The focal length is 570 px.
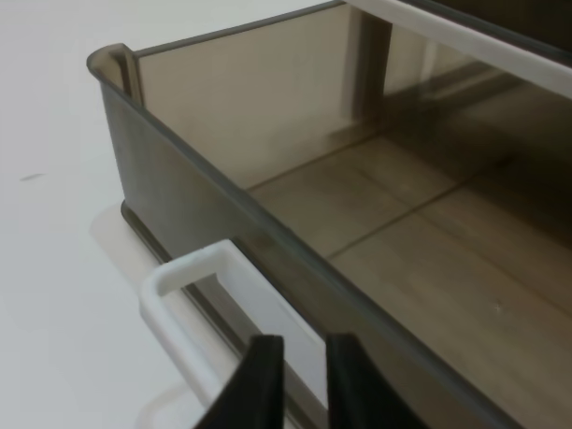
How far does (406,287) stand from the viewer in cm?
28.6

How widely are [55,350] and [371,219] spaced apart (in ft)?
0.573

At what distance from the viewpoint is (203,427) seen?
83mm

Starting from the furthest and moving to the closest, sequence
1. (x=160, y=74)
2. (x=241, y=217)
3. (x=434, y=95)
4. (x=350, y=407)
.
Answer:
1. (x=434, y=95)
2. (x=160, y=74)
3. (x=241, y=217)
4. (x=350, y=407)

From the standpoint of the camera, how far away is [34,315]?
267mm

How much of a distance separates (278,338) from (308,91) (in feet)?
0.817

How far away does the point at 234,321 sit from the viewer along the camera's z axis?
24.5cm

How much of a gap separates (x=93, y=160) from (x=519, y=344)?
0.856 ft

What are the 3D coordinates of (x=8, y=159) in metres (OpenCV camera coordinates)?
(-0.169, -0.034, 0.353)

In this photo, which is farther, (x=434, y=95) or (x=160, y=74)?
(x=434, y=95)

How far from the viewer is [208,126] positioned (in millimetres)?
311

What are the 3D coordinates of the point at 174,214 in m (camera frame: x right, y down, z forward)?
(-0.050, 0.000, 0.254)

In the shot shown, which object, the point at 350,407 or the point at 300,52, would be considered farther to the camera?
the point at 300,52

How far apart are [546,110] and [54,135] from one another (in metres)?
0.337

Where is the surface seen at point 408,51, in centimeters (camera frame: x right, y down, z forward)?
(7.8, -10.3, 36.5)

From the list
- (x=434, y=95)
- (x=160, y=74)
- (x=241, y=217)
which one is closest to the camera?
(x=241, y=217)

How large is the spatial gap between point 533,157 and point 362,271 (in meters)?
0.158

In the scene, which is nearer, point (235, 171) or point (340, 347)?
point (340, 347)

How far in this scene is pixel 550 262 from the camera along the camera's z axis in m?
0.303

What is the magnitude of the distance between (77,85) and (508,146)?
30.6cm

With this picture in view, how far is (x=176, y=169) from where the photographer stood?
22.8 centimetres

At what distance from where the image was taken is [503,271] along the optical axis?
0.297 meters

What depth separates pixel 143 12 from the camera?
0.519m
